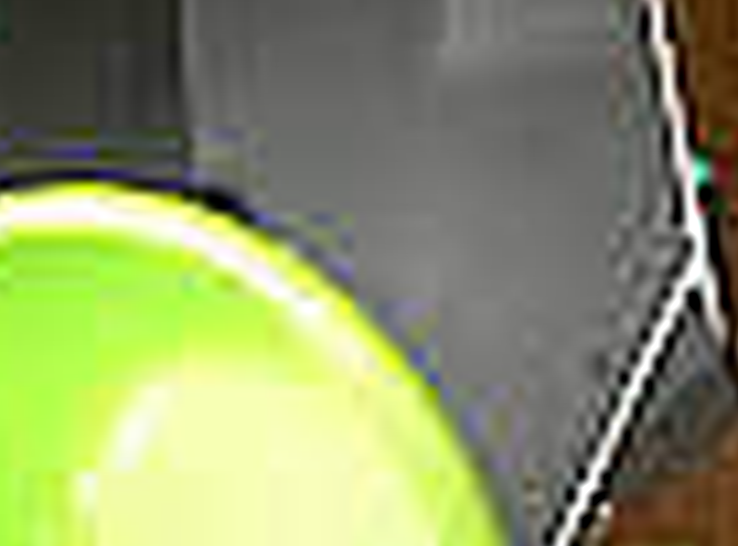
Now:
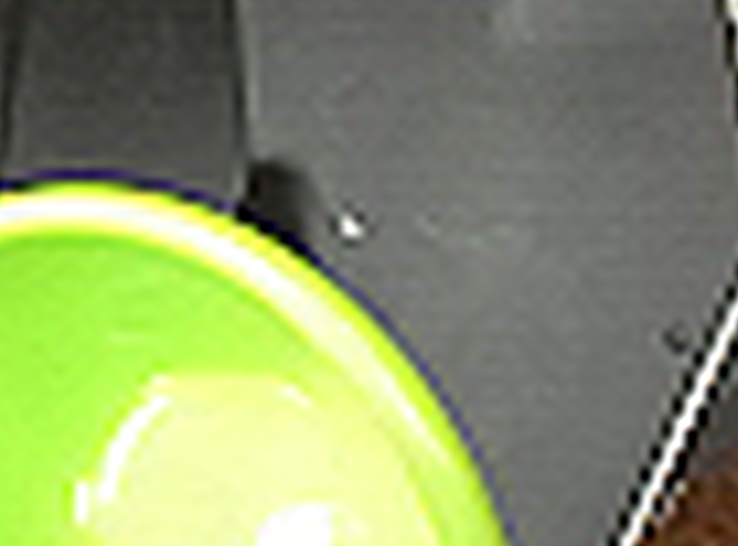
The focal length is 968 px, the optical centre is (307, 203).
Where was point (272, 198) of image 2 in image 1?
out of view
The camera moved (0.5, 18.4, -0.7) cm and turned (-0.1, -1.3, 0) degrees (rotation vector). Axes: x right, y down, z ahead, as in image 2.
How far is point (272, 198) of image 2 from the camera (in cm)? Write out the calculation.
In image 1: out of view, so can't triangulate
Depth by eye ≈ 45.5 cm
